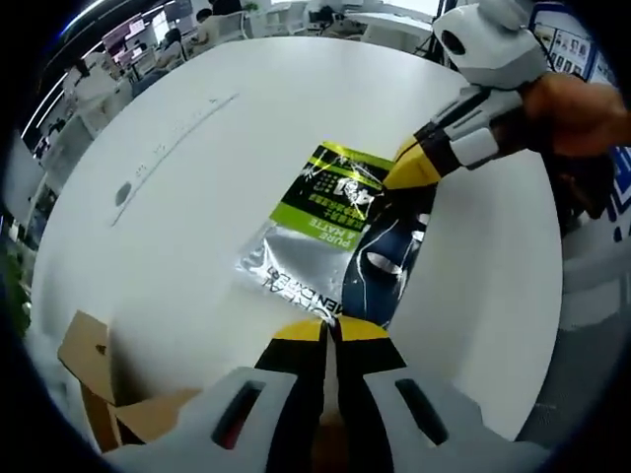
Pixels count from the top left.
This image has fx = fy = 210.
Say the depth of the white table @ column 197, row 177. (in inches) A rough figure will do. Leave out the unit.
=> 8
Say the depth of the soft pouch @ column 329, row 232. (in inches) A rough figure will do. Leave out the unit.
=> 6
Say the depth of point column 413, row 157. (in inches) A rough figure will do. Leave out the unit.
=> 5
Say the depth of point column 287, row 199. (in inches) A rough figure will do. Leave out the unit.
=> 7
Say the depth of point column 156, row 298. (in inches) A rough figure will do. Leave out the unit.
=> 5
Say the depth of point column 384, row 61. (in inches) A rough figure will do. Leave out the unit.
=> 14
